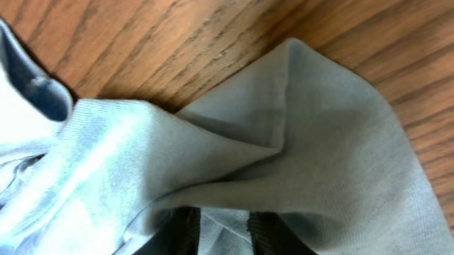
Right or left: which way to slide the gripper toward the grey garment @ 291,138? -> right
